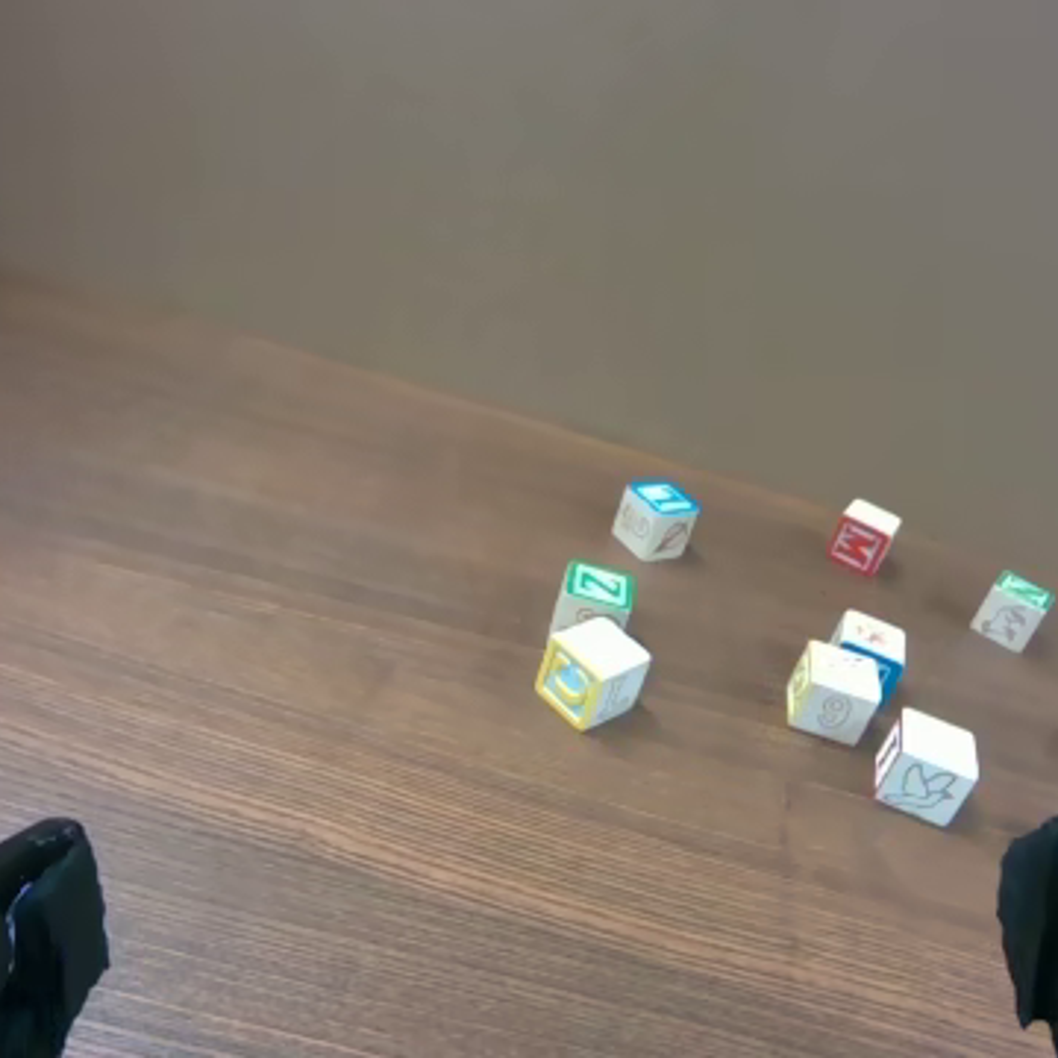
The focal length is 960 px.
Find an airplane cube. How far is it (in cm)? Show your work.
Pixel: (930, 750)
Opposite edges: (883, 750), (973, 786)
Span in the image = sqrt((973 - 883)^2 + (786 - 750)^2) = 97 px
Actual span: about 3.6 cm
Distance = focal length * actual span / span in the image = 960 * 3.6 / 97 = 35.6 cm
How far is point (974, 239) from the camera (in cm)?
54.6
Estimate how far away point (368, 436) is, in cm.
54.9
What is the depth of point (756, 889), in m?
0.330
